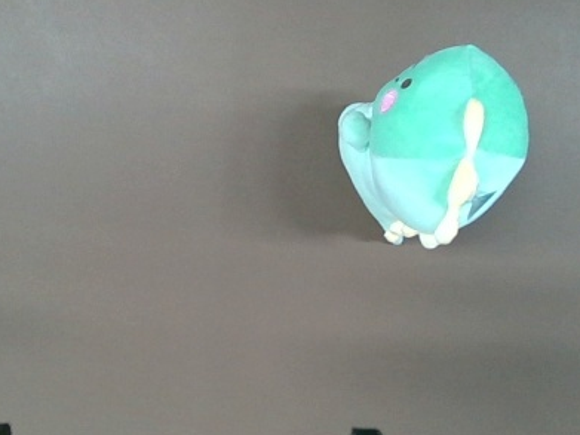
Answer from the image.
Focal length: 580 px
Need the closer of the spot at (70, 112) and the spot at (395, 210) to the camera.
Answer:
spot at (395, 210)
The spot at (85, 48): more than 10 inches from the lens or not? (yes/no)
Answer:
Yes
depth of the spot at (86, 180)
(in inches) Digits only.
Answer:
21.6
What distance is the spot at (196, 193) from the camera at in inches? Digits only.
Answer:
21.8
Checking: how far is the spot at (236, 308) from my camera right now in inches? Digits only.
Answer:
22.5
